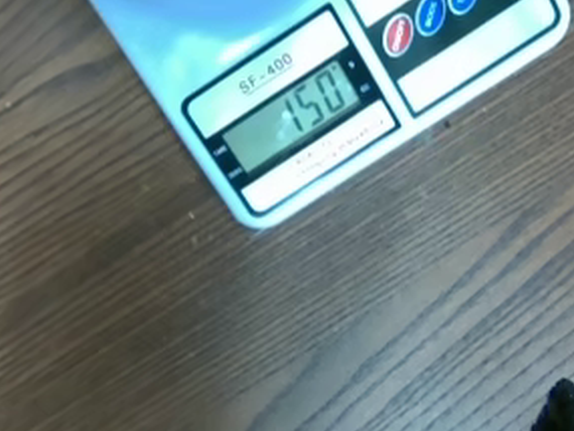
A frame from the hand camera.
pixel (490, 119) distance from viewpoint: 28 cm
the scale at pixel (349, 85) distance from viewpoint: 25 cm
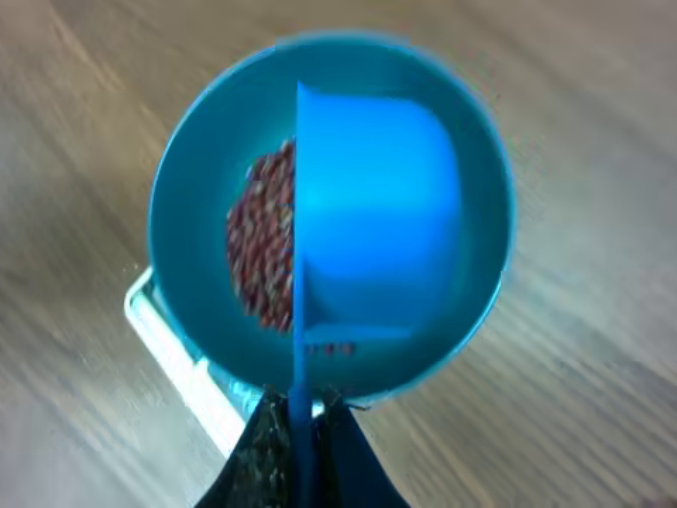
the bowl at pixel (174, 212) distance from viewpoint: 23 cm
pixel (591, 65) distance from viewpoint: 29 cm
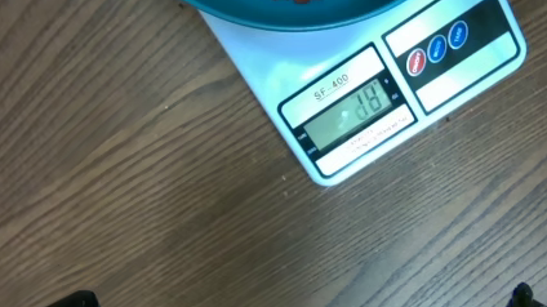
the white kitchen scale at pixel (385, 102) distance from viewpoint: 25 cm
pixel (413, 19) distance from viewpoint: 24 cm
